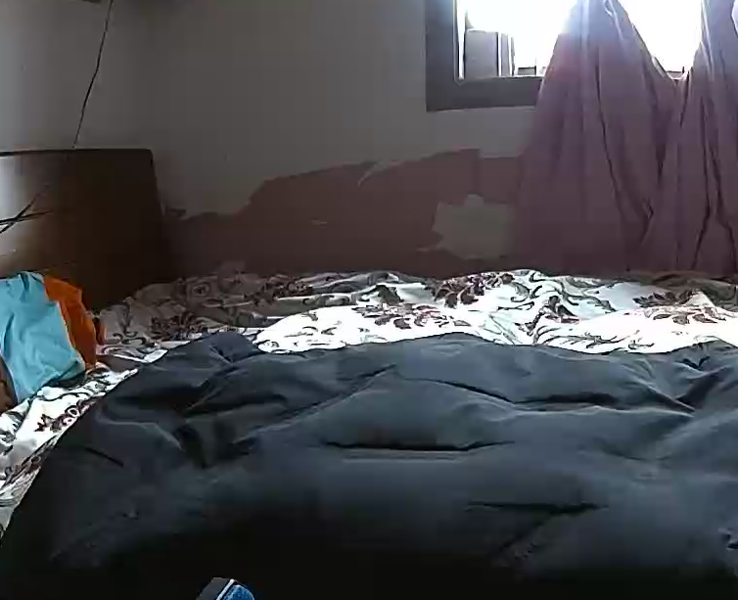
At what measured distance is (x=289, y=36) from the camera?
5.659ft

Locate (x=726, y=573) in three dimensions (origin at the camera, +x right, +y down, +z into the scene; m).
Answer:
(0.125, 0.095, 0.172)

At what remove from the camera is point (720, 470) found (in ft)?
0.759

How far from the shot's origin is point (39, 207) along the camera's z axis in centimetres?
135.7

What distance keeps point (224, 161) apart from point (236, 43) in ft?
1.249

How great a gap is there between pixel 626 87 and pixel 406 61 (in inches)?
23.57

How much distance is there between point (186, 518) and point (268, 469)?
4.8 centimetres

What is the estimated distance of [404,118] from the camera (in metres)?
1.639

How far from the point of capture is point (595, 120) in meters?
1.392

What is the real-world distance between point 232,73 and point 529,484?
183.0 cm

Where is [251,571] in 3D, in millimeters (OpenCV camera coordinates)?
(-56, 114, 243)

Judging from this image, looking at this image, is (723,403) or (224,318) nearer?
(723,403)

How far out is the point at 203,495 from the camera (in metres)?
0.284

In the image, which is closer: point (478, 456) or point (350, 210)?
point (478, 456)

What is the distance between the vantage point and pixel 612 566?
0.625 feet

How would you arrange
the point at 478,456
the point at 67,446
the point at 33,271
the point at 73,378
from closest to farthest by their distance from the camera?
the point at 478,456 < the point at 67,446 < the point at 73,378 < the point at 33,271

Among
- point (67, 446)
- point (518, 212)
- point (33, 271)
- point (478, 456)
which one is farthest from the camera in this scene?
point (518, 212)

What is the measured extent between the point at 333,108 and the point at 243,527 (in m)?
1.595

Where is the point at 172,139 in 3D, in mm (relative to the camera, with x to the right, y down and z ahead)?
(-659, -541, 1894)

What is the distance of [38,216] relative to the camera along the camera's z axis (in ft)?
4.439

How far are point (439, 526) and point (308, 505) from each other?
0.194 feet

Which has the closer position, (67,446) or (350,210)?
(67,446)

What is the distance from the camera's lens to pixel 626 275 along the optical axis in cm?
133.6
